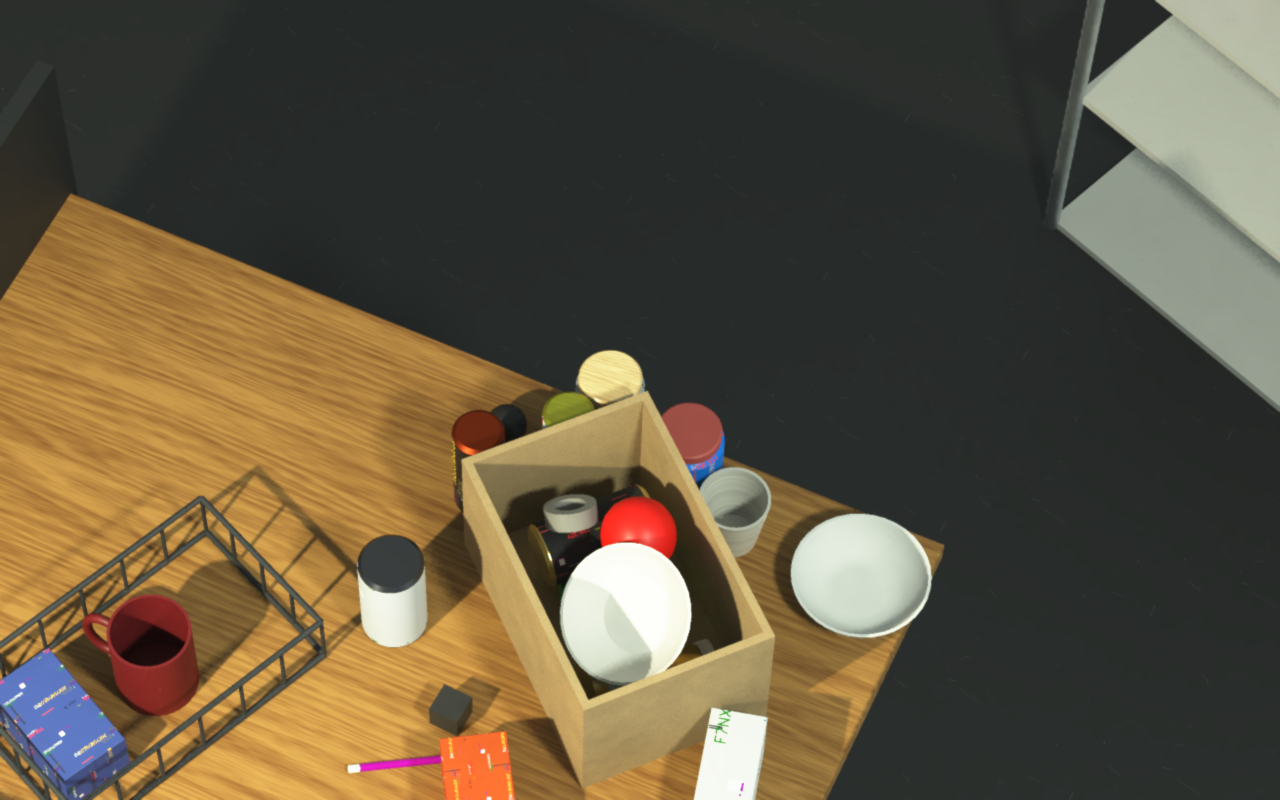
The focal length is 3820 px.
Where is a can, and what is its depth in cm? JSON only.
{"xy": [392, 590], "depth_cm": 373.2}
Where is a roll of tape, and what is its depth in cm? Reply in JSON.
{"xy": [570, 513], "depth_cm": 374.8}
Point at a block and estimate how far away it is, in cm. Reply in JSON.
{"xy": [450, 710], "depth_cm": 376.4}
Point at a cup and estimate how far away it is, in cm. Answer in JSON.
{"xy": [737, 506], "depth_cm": 390.7}
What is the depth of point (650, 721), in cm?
369.6
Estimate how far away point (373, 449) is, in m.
3.954
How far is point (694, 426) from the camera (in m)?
3.852
